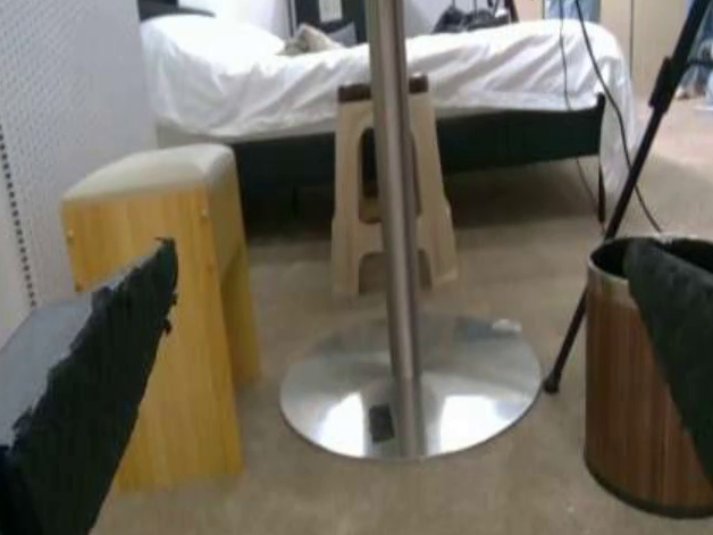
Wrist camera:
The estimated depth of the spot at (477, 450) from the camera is 38 inches.
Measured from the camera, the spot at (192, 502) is 37 inches away.
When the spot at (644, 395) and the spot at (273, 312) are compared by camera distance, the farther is the spot at (273, 312).
